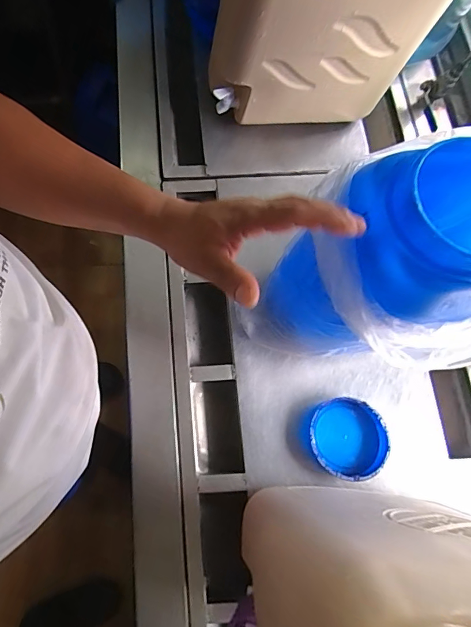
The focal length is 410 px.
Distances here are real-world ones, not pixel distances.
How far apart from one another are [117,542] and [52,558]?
201 millimetres

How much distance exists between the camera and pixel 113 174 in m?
0.350

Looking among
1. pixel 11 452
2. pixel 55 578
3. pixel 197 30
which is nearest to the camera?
pixel 11 452

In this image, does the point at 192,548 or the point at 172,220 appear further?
the point at 192,548

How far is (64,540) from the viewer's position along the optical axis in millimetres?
1233

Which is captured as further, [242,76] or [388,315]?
[242,76]

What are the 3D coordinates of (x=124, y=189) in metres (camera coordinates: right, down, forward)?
(-0.104, -0.114, 0.346)

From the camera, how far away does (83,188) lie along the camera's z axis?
34.1 cm

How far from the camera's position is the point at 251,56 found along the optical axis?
2.173ft

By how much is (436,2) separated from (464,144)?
40.2 cm

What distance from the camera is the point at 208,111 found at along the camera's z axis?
85.2cm

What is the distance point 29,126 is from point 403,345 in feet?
1.452

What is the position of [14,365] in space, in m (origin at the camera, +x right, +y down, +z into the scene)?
(-0.162, 0.035, 0.271)

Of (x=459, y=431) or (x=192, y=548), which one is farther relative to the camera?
(x=459, y=431)

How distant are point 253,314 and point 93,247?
94.8cm

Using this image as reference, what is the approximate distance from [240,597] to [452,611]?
42.6 cm

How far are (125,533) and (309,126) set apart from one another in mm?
1233

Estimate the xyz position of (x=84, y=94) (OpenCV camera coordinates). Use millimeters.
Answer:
(-456, -652, 1091)

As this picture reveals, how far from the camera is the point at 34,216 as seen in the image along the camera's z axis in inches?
14.68

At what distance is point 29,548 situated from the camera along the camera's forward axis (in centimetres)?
120.6

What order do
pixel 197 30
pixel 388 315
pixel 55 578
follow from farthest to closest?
pixel 55 578
pixel 197 30
pixel 388 315

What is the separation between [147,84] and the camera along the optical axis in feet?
2.767

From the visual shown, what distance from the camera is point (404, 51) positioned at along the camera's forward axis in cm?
72.3
